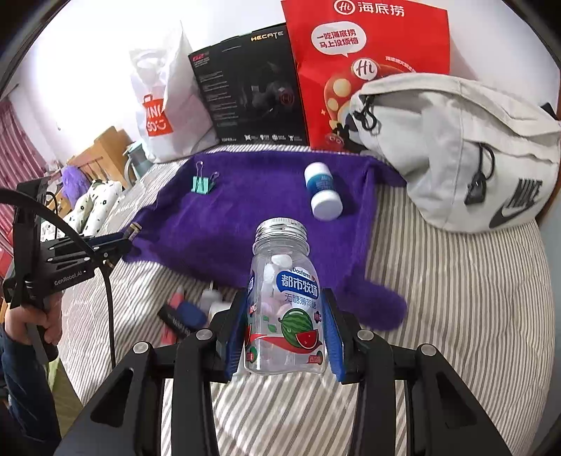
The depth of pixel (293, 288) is ten centimetres.
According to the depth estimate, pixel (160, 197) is thirty-two centimetres from the camera.
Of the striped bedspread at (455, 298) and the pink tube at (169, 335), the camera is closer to the striped bedspread.
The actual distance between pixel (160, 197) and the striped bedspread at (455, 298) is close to forty-four centimetres.
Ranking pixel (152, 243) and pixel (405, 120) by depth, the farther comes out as pixel (152, 243).
